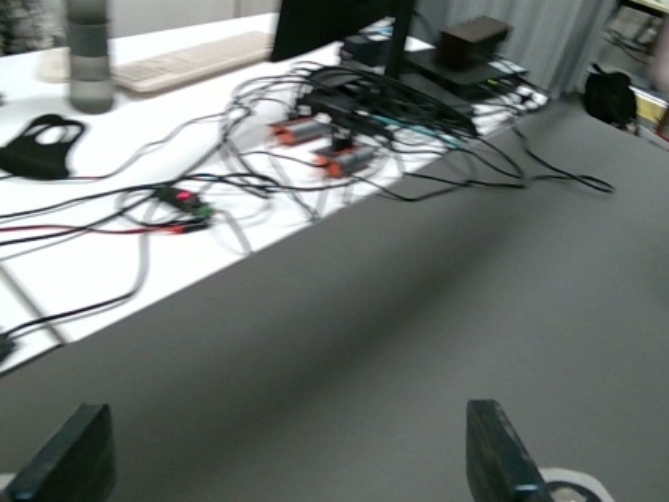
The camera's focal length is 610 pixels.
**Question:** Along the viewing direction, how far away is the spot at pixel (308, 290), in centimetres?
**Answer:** ~73.8 cm

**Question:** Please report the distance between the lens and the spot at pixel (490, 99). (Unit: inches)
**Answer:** ~49.8 in

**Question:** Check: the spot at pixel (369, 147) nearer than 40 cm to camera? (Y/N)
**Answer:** N

